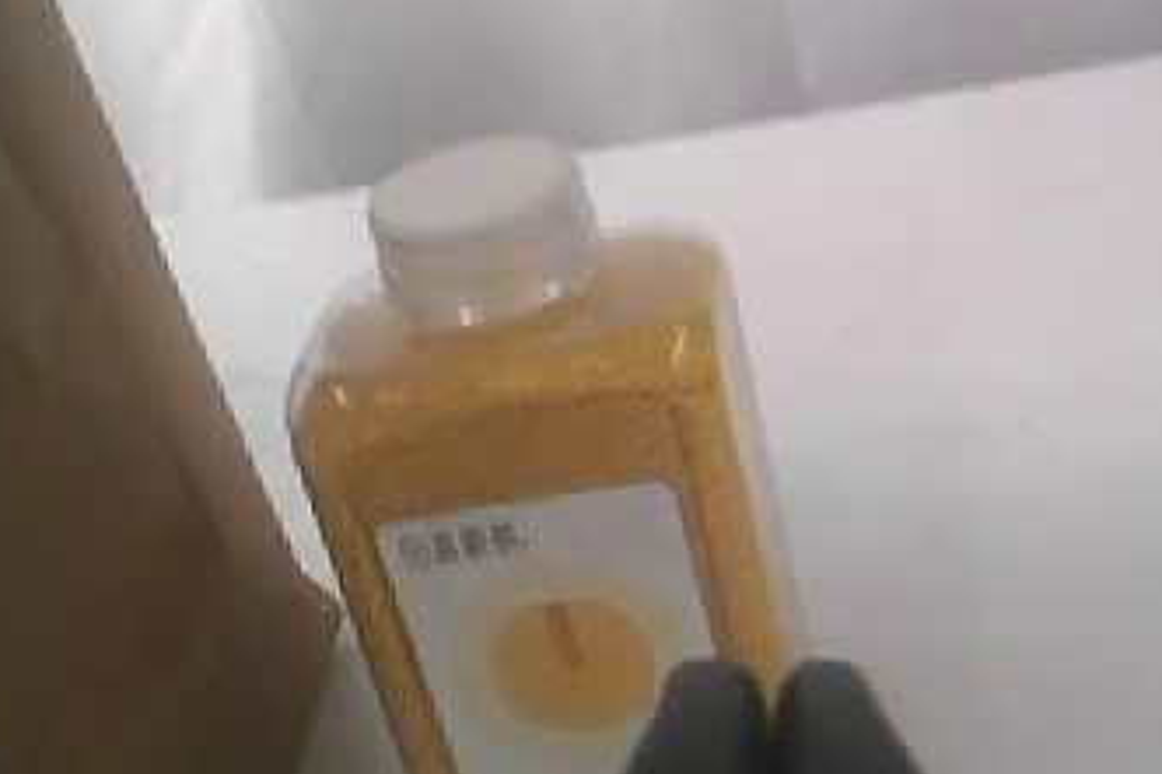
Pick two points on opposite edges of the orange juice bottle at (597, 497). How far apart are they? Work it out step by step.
True span: about 8.6 cm
Opposite edges: (346, 585), (759, 441)
Span in pixels = sqrt((759 - 346)^2 + (585 - 441)^2) = 437 px
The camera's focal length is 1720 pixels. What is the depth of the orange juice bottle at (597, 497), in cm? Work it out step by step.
Distance = focal length * true span / span in pixels = 1720 * 8.6 / 437 = 33.8 cm
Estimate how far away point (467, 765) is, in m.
0.360
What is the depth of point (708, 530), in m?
0.335
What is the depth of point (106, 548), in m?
0.381
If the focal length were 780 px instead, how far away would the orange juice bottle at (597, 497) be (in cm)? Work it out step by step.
Distance = focal length * true span / span in pixels = 780 * 8.6 / 437 = 15.4 cm
